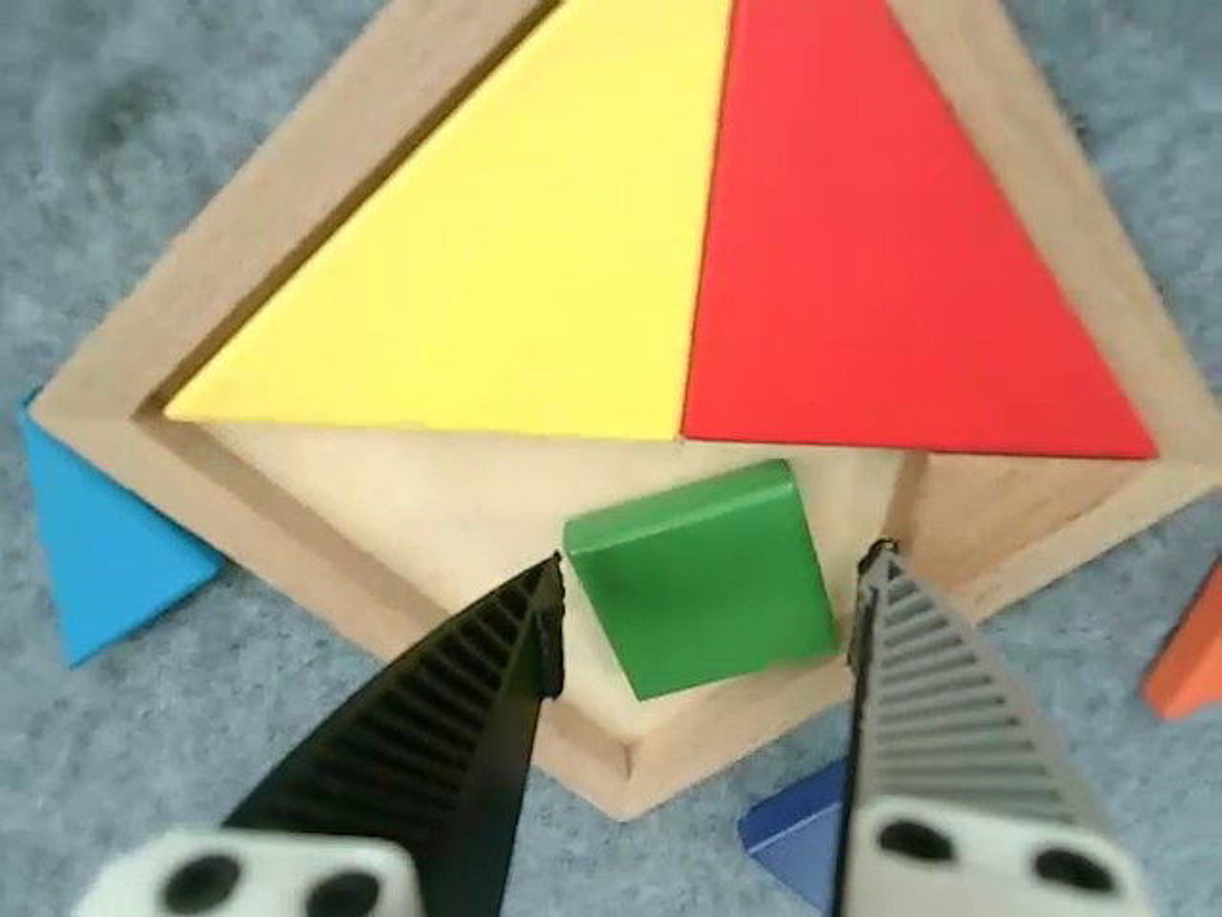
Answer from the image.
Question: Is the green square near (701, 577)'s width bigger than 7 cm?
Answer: No.

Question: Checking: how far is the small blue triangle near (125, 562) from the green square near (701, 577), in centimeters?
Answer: Around 8.4 cm.

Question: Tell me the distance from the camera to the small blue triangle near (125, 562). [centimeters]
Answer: Around 12.6 cm.

